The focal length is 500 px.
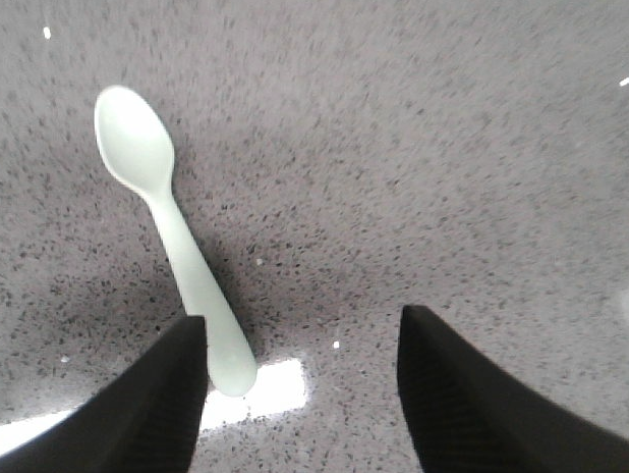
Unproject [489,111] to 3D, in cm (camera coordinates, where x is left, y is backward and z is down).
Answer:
(-10.1, -29.2, -7.2)

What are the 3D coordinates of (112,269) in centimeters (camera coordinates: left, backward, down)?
(9.2, -22.7, 1.5)

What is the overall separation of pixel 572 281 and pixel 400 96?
0.466 ft

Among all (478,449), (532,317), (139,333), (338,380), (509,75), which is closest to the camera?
(478,449)

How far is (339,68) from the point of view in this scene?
10.72 inches

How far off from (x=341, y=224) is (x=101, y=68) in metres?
0.141

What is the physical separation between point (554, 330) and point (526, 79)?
0.147 metres

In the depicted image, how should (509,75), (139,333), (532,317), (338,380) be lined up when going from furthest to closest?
(509,75), (532,317), (338,380), (139,333)

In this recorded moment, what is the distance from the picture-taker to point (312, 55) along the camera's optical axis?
269 mm

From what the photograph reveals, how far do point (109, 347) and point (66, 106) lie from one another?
11.4 centimetres

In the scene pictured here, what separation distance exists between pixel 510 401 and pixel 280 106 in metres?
0.208

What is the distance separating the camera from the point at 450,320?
26.6 centimetres

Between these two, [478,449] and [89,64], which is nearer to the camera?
[478,449]

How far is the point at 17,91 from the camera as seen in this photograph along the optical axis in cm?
22.8

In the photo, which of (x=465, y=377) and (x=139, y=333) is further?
(x=139, y=333)

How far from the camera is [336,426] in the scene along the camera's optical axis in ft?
0.794

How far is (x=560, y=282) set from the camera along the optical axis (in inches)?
11.29

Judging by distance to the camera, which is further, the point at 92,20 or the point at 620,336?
the point at 620,336

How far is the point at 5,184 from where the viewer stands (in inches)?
8.69

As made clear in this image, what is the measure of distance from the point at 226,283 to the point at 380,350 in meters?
0.083

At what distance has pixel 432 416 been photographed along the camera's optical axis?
3.94 inches

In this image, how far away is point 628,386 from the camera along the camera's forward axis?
0.945 feet

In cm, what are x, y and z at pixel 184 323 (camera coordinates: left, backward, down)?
(2.7, -10.6, 1.8)
